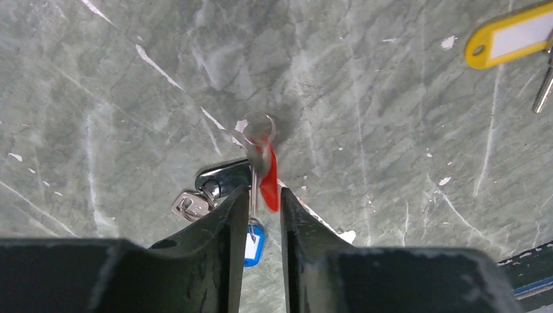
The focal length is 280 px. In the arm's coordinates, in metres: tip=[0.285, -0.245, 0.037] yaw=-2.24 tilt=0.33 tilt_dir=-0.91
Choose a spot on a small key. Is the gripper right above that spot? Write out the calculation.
Small key: at (538, 102)
Going straight down, the gripper lands at: (262, 167)
Gap right in the picture ≈ 0.157 m
Gap up in the picture ≈ 0.036 m
Picture right, in the arm's axes = (cos(yaw), sin(yaw)) = (cos(-2.24), sin(-2.24)) = (-0.620, -0.784)
Picture up, in the arm's axes = (-sin(yaw), cos(yaw)) = (0.784, -0.620)
Move = gap right × picture right + gap up × picture up = 0.157 × (-0.620, -0.784) + 0.036 × (0.784, -0.620) = (-0.069, -0.145) m
Target = tip + move = (0.285, -0.245) + (-0.069, -0.145) = (0.216, -0.390) m
Length of the move = √((-0.069)² + (-0.145)²) = 0.161 m
Lined up (within 0.02 m)? 0.161 ≥ 0.02, so no
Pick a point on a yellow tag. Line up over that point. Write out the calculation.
Yellow tag: at (513, 37)
Going straight down, the gripper lands at: (262, 167)
Gap right in the picture ≈ 0.123 m
Gap up in the picture ≈ 0.072 m
Picture right, in the arm's axes = (cos(yaw), sin(yaw)) = (cos(-2.24), sin(-2.24)) = (-0.620, -0.784)
Picture up, in the arm's axes = (-sin(yaw), cos(yaw)) = (0.784, -0.620)
Move = gap right × picture right + gap up × picture up = 0.123 × (-0.620, -0.784) + 0.072 × (0.784, -0.620) = (-0.020, -0.141) m
Target = tip + move = (0.285, -0.245) + (-0.020, -0.141) = (0.265, -0.386) m
Length of the move = √((-0.020)² + (-0.141)²) = 0.142 m
Lined up to begin with (within 0.02 m)? 0.142 ≥ 0.02, so no
